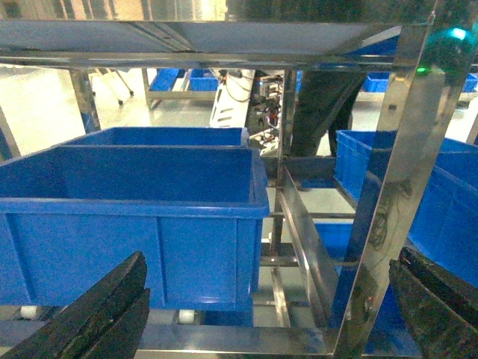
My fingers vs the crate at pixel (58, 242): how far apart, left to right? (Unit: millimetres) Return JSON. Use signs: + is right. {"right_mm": -256}
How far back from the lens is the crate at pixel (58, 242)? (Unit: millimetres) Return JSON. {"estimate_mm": 398}
